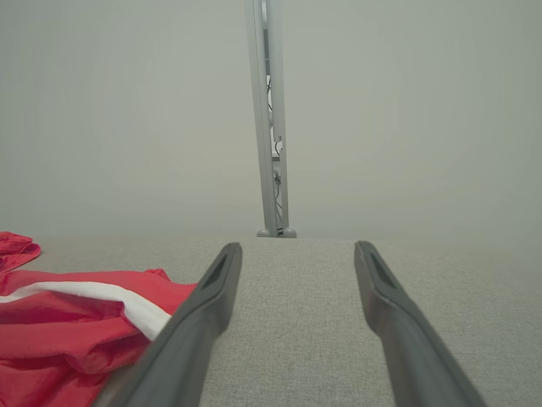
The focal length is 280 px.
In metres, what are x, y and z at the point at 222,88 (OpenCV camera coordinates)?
(-0.117, -0.278, 0.712)

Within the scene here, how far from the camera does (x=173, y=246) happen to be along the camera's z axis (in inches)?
18.49

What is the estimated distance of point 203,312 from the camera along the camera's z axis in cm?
7.7

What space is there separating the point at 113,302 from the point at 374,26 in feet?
2.325

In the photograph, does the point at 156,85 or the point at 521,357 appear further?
the point at 156,85

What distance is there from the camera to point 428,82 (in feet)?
2.074

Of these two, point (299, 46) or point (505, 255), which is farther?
point (299, 46)

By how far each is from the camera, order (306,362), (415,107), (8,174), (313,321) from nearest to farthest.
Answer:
(306,362), (313,321), (415,107), (8,174)

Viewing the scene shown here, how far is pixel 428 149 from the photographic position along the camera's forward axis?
67.4 centimetres

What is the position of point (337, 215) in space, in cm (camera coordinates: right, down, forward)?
(18.9, 3.5, 77.5)

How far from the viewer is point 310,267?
0.380 metres

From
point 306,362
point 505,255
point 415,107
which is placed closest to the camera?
point 306,362

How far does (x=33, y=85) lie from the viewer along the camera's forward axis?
2.562ft

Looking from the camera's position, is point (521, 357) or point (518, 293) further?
point (518, 293)

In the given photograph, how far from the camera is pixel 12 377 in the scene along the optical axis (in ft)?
0.664

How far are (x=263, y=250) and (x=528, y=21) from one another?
2.419ft

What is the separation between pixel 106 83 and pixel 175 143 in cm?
21.6

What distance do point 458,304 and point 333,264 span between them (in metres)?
0.157

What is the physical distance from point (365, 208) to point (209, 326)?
73.0 centimetres

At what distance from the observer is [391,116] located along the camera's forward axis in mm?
670

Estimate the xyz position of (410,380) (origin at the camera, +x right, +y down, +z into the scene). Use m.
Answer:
(0.030, 0.038, 0.055)

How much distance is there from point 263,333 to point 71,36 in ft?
2.783

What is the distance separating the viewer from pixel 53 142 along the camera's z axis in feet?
2.711
